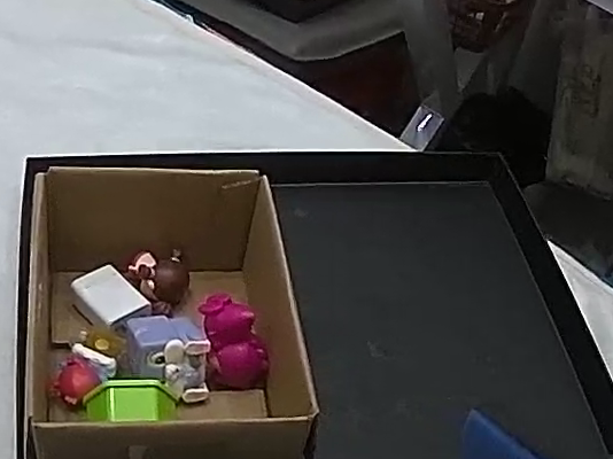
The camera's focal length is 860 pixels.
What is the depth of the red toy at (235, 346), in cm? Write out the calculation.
Actual span: about 5.9 cm
Edge pixels: (228, 295), (242, 388)
Span in the image = sqrt((242 - 228)^2 + (388 - 295)^2) = 94 px
Distance = focal length * actual span / span in the image = 860 * 5.9 / 94 = 54.0 cm
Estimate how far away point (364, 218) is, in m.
0.683
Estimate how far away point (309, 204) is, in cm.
68.7
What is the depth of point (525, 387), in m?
0.576
